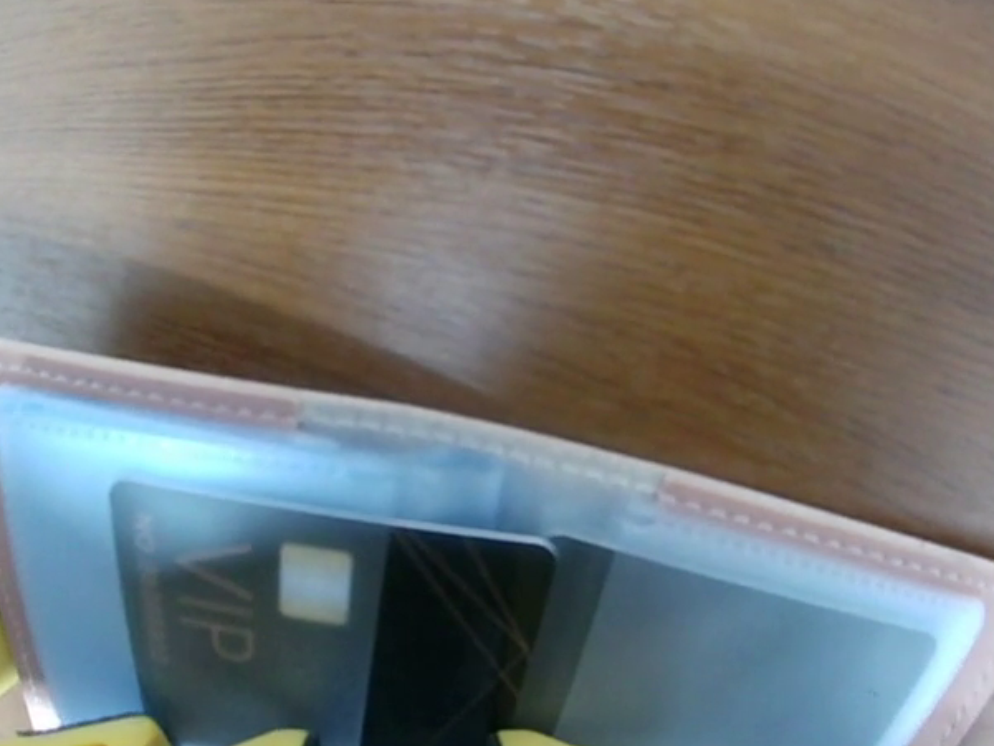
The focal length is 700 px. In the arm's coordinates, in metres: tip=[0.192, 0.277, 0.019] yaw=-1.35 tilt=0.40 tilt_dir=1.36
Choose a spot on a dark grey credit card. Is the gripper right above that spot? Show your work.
Dark grey credit card: pixel (374, 636)
Spot straight below the gripper: (439, 740)
Gap right in the image ~ -0.008 m
Gap up in the image ~ 0.021 m
Image right, in the arm's axes = (cos(yaw), sin(yaw)) = (cos(-1.35), sin(-1.35)) = (0.219, -0.976)
Image up, in the arm's axes = (-sin(yaw), cos(yaw)) = (0.976, 0.219)
Move = gap right * image right + gap up * image up = -0.008 * (0.219, -0.976) + 0.021 * (0.976, 0.219) = (0.019, 0.012) m
New position = tip + move = (0.192, 0.277) + (0.019, 0.012) = (0.211, 0.289) m
Distance to move = sqrt(0.019**2 + 0.012**2) = 0.022 m
Lined up (within 0.02 m)? 0.022 >= 0.02, so no
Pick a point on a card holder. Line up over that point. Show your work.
Card holder: pixel (793, 659)
Spot straight below the gripper: (439, 740)
Gap right in the image ~ 0.045 m
Gap up in the image ~ 0.021 m
Image right, in the arm's axes = (cos(yaw), sin(yaw)) = (cos(-1.35), sin(-1.35)) = (0.219, -0.976)
Image up, in the arm's axes = (-sin(yaw), cos(yaw)) = (0.976, 0.219)
Move = gap right * image right + gap up * image up = 0.045 * (0.219, -0.976) + 0.021 * (0.976, 0.219) = (0.030, -0.039) m
New position = tip + move = (0.192, 0.277) + (0.030, -0.039) = (0.222, 0.238) m
Distance to move = sqrt(0.030**2 + (-0.039)**2) = 0.049 m
Already lined up (within 0.02 m)? 0.049 >= 0.02, so no
